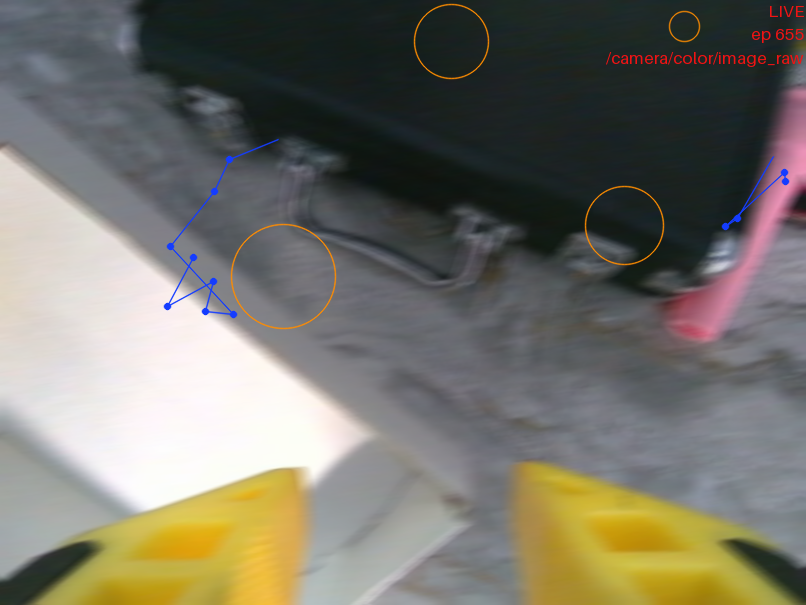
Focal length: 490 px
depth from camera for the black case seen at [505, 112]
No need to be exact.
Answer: approx. 8 inches
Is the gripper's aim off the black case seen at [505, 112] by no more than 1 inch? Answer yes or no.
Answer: no
